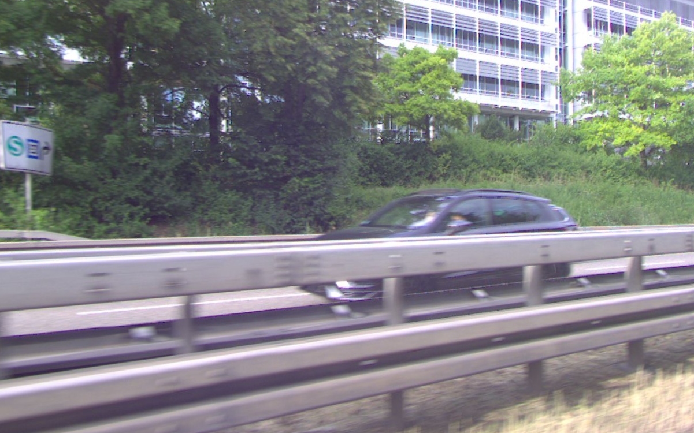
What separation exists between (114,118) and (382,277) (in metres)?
13.1

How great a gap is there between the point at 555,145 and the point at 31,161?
108 ft

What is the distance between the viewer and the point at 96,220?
1488cm

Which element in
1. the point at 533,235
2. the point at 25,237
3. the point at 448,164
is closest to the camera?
the point at 533,235

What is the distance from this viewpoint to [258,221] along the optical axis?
18.1m

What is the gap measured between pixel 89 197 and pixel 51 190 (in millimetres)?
997

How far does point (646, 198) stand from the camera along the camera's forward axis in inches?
1229

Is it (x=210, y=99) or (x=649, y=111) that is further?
(x=649, y=111)

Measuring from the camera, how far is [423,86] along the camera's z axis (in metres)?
29.7

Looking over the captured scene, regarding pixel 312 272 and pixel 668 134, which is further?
pixel 668 134

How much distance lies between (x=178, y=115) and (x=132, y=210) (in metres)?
3.08

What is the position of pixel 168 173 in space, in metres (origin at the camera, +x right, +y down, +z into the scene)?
(-5.18, -1.20, 16.04)

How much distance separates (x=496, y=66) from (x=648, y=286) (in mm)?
47245

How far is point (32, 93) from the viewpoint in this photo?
13995 mm

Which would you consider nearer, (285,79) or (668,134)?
(285,79)

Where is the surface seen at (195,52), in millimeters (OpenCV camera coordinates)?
(-3967, -4122, 14414)

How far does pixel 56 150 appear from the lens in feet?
46.2

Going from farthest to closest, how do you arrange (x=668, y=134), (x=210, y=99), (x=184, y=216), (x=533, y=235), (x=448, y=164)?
(x=668, y=134), (x=448, y=164), (x=210, y=99), (x=184, y=216), (x=533, y=235)

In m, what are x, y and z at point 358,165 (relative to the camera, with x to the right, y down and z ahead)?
(0.55, -2.62, 30.45)

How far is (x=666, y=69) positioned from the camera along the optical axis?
140 feet

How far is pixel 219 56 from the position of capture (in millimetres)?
15445

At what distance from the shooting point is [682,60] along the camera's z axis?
4289cm

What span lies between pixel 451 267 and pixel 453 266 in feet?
0.47
